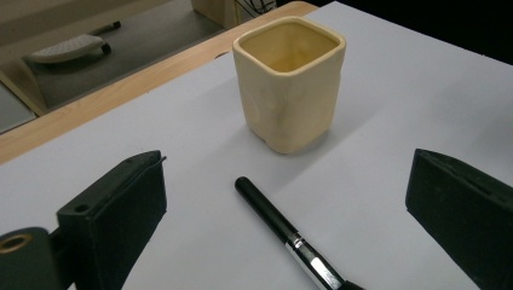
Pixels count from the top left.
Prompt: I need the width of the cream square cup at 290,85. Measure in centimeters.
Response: Somewhere near 9.6 centimeters.

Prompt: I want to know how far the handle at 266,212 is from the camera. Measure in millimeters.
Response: Roughly 230 millimeters from the viewpoint.

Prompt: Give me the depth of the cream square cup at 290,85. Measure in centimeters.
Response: Its depth is about 20.5 centimeters.

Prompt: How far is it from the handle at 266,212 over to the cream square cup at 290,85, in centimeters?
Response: Around 11.0 centimeters.

